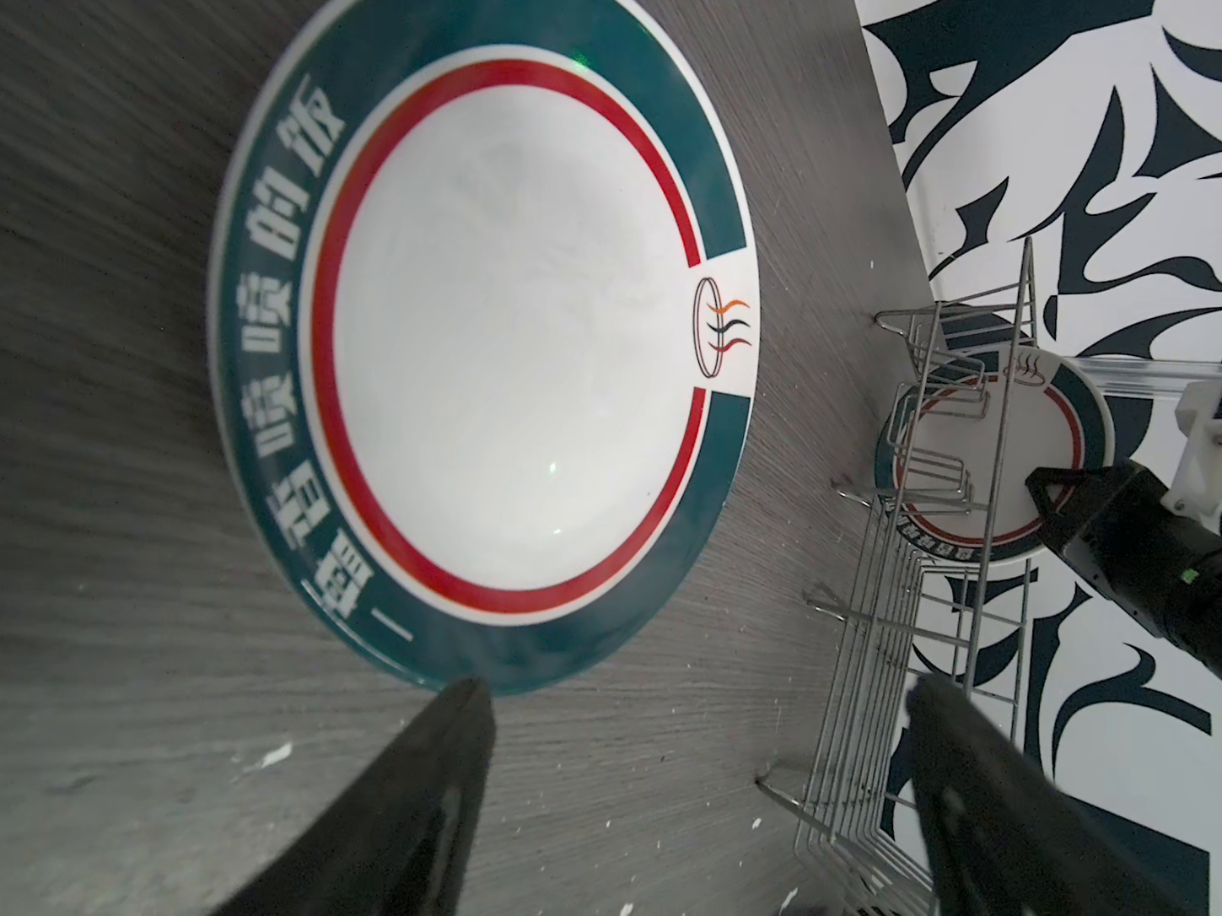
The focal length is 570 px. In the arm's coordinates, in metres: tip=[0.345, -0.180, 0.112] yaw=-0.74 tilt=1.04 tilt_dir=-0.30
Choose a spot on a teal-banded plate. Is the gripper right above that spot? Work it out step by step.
Teal-banded plate: at (489, 316)
Spot straight below the gripper: (400, 591)
Error right in the picture ≈ 0.036 m
Error up in the picture ≈ 0.065 m
Picture right, in the arm's axes = (cos(yaw), sin(yaw)) = (cos(-0.74), sin(-0.74)) = (0.738, -0.674)
Picture up, in the arm's axes = (-sin(yaw), cos(yaw)) = (0.674, 0.738)
Move = error right × picture right + error up × picture up = 0.036 × (0.738, -0.674) + 0.065 × (0.674, 0.738) = (0.070, 0.024) m
New position = tip + move = (0.345, -0.180) + (0.070, 0.024) = (0.415, -0.156) m
Distance to move = √(0.070² + 0.024²) = 0.074 m
Lined up (within 0.02 m)? 0.074 ≥ 0.02, so no
